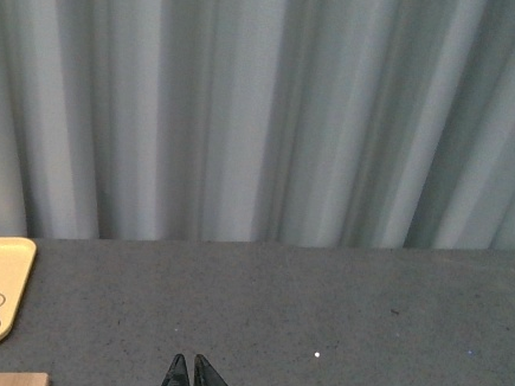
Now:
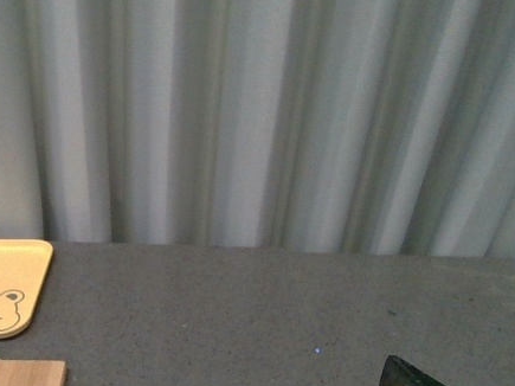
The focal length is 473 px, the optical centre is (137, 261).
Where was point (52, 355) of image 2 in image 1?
[35, 366]
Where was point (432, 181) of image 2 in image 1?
[435, 171]
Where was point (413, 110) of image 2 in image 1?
[416, 96]
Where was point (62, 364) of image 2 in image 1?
[44, 376]
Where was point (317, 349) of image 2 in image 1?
[317, 354]
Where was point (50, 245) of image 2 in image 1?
[33, 243]
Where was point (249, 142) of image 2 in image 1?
[242, 132]
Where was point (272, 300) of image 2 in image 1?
[269, 299]
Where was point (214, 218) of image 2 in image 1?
[207, 212]
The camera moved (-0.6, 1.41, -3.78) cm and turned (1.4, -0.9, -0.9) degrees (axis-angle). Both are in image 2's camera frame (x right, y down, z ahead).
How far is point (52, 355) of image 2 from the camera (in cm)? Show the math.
Same point in image 1: (35, 366)
Lens distortion: small
Without the rotation = (35, 366) rotated by (-1.4, 0.9, 0.9) degrees = (40, 376)
Parallax in y = 376 - 355 = 21 px
Pixels from centre = 376 - 261 = 115 px
Depth = (focal length * move down - pixels from centre * move ahead) / parallax = (473 * 1.41 - 115 * (-3.78)) / 21 = (666.93 - (-434.7)) / 21 = 1101.63 / 21 = 52.5 cm
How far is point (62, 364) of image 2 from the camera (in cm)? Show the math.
Same point in image 1: (44, 376)
Lens distortion: small
Without the rotation = (44, 376) rotated by (-1.4, 0.9, 0.9) degrees = (49, 387)
Parallax in y = 387 - 364 = 23 px
Pixels from centre = 387 - 261 = 126 px
Depth = (focal length * move down - pixels from centre * move ahead) / parallax = (473 * 1.41 - 126 * (-3.78)) / 23 = (666.93 - (-476.28)) / 23 = 1143.21 / 23 = 49.7 cm
